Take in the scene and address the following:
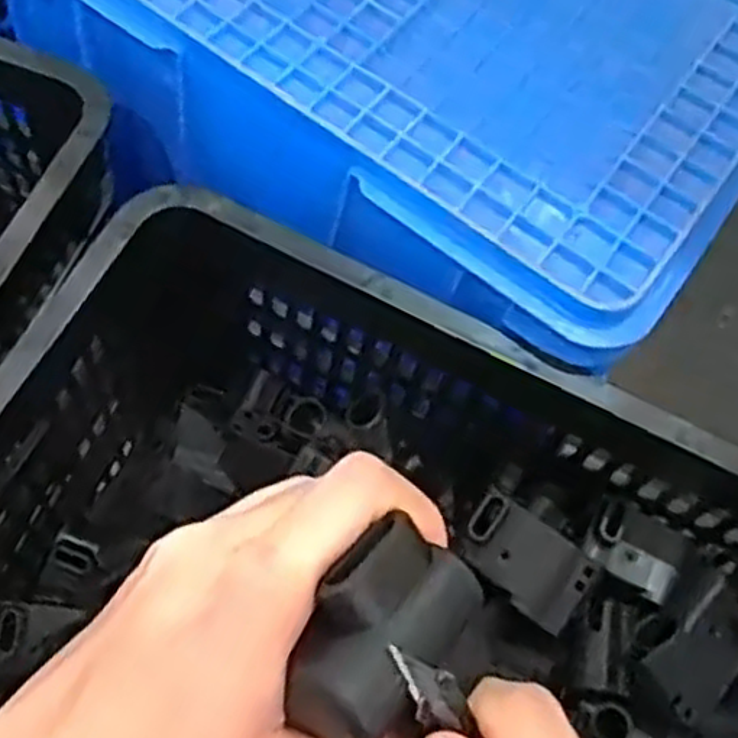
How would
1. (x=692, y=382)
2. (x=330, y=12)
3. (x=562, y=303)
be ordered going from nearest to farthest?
1. (x=562, y=303)
2. (x=330, y=12)
3. (x=692, y=382)

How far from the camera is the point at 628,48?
0.543m

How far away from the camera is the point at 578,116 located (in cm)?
52.1

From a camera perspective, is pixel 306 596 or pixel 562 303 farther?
pixel 562 303

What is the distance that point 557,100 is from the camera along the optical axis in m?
0.525

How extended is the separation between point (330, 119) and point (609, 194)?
152 millimetres

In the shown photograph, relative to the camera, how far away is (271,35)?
1.691 feet

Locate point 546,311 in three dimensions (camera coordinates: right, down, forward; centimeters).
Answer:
(8.7, -2.9, 47.6)

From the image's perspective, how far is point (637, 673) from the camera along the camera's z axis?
50.0 cm

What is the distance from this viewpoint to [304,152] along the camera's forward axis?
517 millimetres

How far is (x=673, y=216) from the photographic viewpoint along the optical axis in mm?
498

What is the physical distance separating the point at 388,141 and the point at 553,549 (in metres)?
0.226

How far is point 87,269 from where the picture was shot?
48.1 cm

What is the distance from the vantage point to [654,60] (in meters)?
0.540

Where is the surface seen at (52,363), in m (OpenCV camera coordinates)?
(-0.158, -0.003, 0.468)

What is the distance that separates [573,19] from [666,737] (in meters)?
0.388

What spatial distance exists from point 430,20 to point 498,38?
4.1cm

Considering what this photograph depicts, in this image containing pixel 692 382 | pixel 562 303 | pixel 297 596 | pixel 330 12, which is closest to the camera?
pixel 297 596

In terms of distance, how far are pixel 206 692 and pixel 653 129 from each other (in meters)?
0.421

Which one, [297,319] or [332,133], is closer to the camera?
[332,133]

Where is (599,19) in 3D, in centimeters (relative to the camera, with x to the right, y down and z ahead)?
(13.6, -20.6, 55.1)

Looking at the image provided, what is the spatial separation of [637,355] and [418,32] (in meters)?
0.413

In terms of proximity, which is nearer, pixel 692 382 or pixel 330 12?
pixel 330 12
